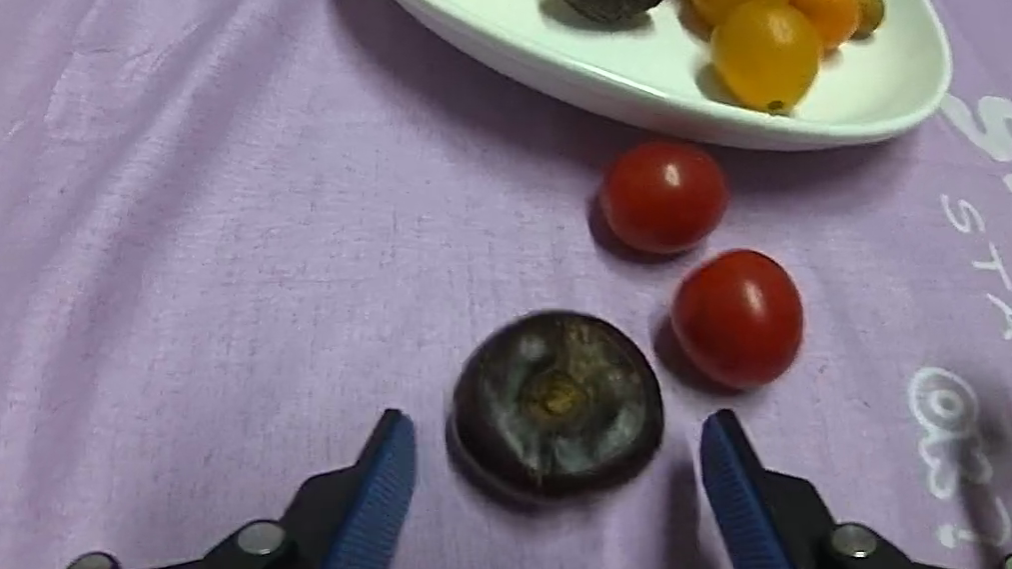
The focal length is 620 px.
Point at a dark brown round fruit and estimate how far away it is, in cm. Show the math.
Pixel: (559, 402)
Opposite edges: (447, 434), (656, 378)
Apparent span = √((656 − 447)² + (434 − 378)²) = 216 px
Physical span ≈ 4.3 cm
Depth = focal length × physical span ÷ apparent span = 620 × 4.3 ÷ 216 = 12.3 cm
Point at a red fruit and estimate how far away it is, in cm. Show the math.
Pixel: (737, 311)
Opposite edges: (706, 264), (777, 377)
Apparent span = √((777 − 706)² + (377 − 264)²) = 133 px
Physical span ≈ 3.0 cm
Depth = focal length × physical span ÷ apparent span = 620 × 3.0 ÷ 133 = 14.0 cm
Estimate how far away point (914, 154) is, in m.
0.212
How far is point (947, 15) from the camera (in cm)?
29.2
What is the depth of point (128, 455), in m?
0.104
